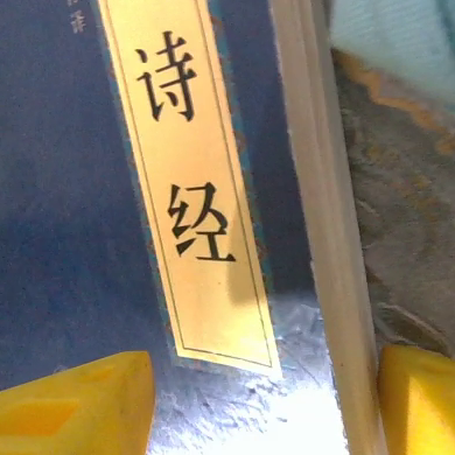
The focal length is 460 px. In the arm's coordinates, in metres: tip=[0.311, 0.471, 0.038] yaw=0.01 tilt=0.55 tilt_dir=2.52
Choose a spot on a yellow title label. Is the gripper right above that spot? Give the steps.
Yellow title label: pixel (187, 152)
Spot straight below the gripper: (265, 371)
Error right in the image: about -0.014 m
Error up in the image: about 0.045 m
Image right, in the arm's axes = (cos(yaw), sin(yaw)) = (cos(0.01), sin(0.01)) = (1.000, 0.010)
Image up, in the arm's axes = (-sin(yaw), cos(yaw)) = (-0.010, 1.000)
Move = error right * image right + error up * image up = -0.014 * (1.000, 0.010) + 0.045 * (-0.010, 1.000) = (-0.014, 0.045) m
New position = tip + move = (0.311, 0.471) + (-0.014, 0.045) = (0.297, 0.516) m
Distance to move = sqrt((-0.014)^2 + 0.045^2) = 0.047 m
Lined up (within 0.02 m)? 0.047 >= 0.02, so no
